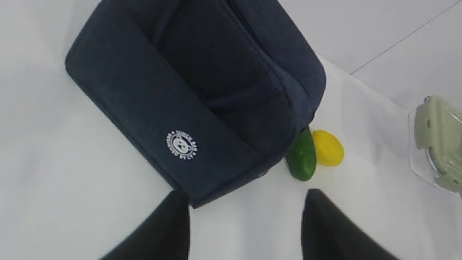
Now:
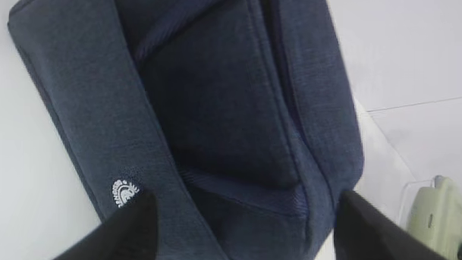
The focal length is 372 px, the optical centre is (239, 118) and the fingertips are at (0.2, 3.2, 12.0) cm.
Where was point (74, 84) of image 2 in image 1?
[121, 83]
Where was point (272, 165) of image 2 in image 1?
[253, 69]
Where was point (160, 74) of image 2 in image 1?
[172, 49]
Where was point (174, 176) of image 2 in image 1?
[201, 107]
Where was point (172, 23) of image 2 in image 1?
[169, 14]
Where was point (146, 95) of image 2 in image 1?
[168, 63]
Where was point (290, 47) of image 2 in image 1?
[245, 10]
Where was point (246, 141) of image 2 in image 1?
[235, 65]
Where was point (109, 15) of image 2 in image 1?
[131, 27]
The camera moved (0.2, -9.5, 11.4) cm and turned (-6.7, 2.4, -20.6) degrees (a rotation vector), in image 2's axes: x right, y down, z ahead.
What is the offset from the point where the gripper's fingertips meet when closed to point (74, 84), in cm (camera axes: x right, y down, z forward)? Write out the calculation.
Same point in image 1: (121, 83)
Lens distortion: small
Corrected for the turn = (121, 83) rotated by (6.7, -2.4, 20.6) degrees = (129, -5)
Shift in y = -5 − 84 = -89 px
Pixels from centre = -5 − 118 = -123 px
Depth = (focal length × move down − pixels from centre × move ahead) ÷ shift = (372 × (-9.5) − (-123) × 11.4) ÷ (-89) = (-3534 − (-1402.2)) ÷ (-89) = -2131.8 ÷ (-89) = 24.0 cm
Right of the camera = (x − centre x) × depth ÷ focal length = (74 − 239) × 24.0 ÷ 372 = -10.6 cm
Down from the camera = (y − centre y) × depth ÷ focal length = (84 − 118) × 24.0 ÷ 372 = -2.2 cm
From the fingertips = (right, down, depth) − fingertips = (-10.6, -2.2, 24.0) − (0.2, 3.2, 12.0) = (-10.8, -5.4, 12.0) cm
If I closed now, would that point be between the fingertips? no
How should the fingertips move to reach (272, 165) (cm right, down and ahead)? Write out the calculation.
Same point in image 1: (253, 69)
Lens distortion: small
Corrected for the turn = (253, 69) rotated by (6.7, -2.4, 20.6) degrees = (262, 30)
Shift in y = 30 − 165 = -135 px
Pixels from centre = 30 − 118 = -88 px
Depth = (focal length × move down − pixels from centre × move ahead) ÷ shift = (372 × (-9.5) − (-88) × 11.4) ÷ (-135) = (-3534 − (-1003.2)) ÷ (-135) = -2530.8 ÷ (-135) = 18.7 cm
Right of the camera = (x − centre x) × depth ÷ focal length = (272 − 239) × 18.7 ÷ 372 = 1.7 cm
Down from the camera = (y − centre y) × depth ÷ focal length = (165 − 118) × 18.7 ÷ 372 = 2.4 cm
From the fingertips = (right, down, depth) − fingertips = (1.7, 2.4, 18.7) − (0.2, 3.2, 12.0) = (1.5, -0.8, 6.7) cm
If I closed now, would that point be between the fingertips? no
